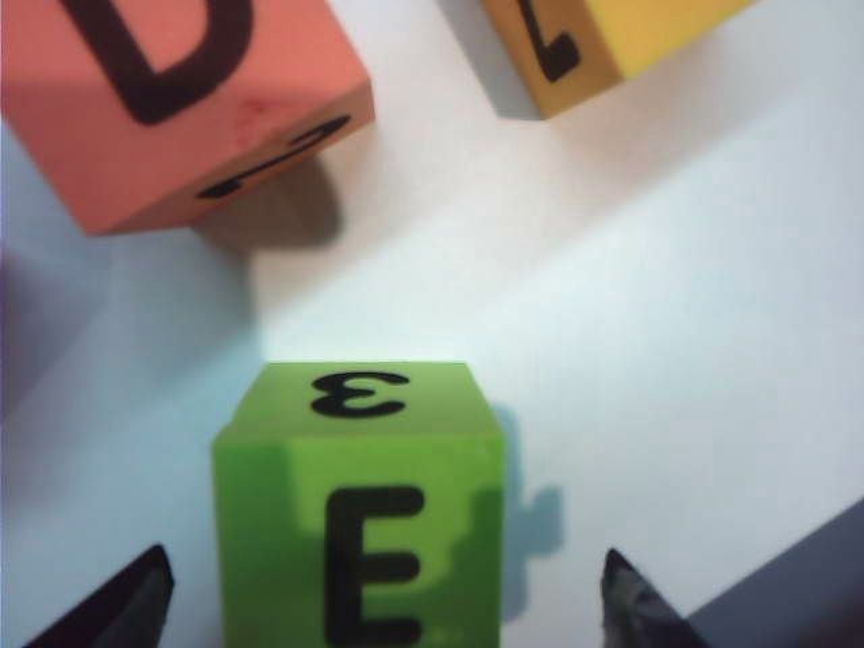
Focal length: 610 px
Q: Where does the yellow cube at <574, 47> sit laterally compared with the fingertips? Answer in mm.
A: right: 31 millimeters
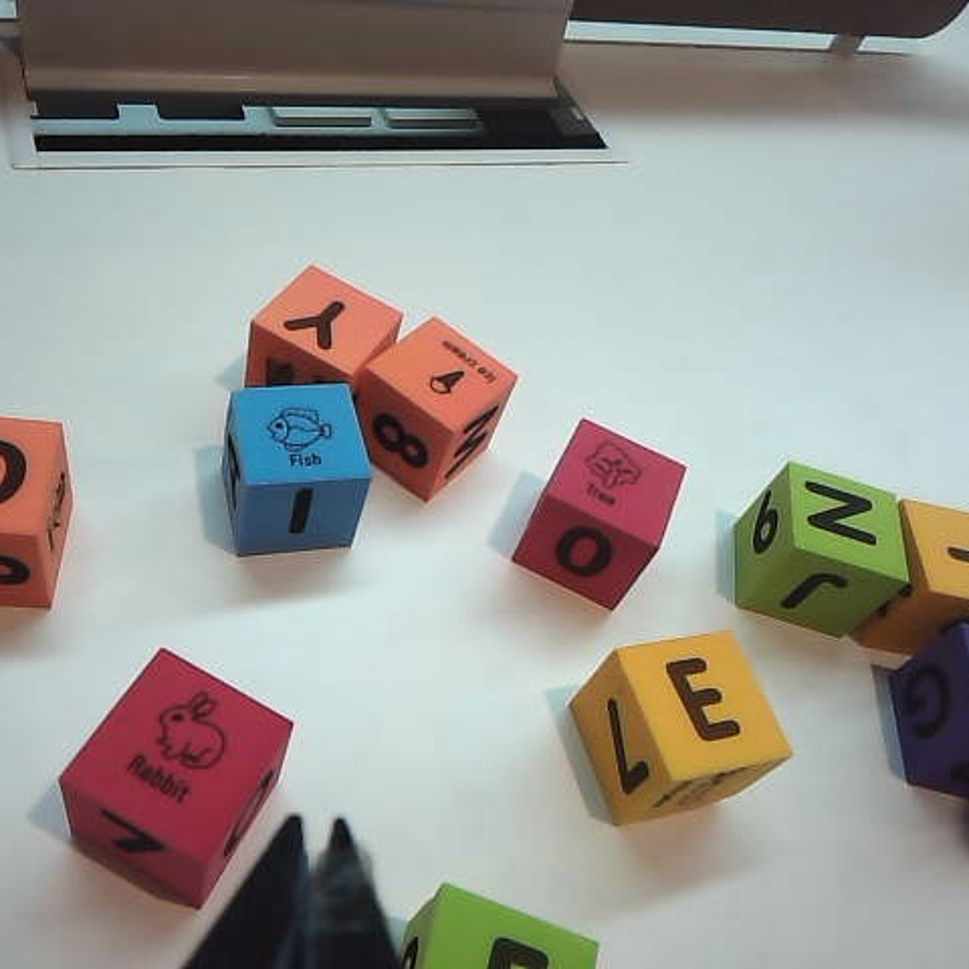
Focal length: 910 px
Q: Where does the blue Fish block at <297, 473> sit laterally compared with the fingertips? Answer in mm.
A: left: 34 millimeters
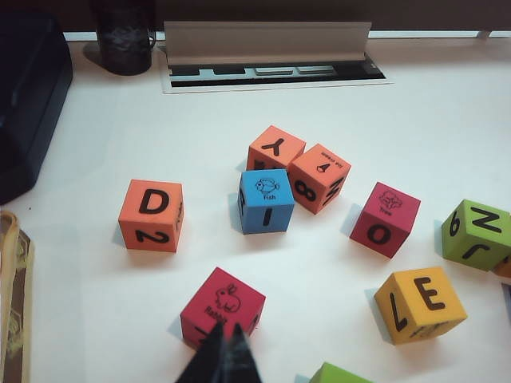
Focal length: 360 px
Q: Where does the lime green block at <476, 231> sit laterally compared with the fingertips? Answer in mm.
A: right: 227 millimeters
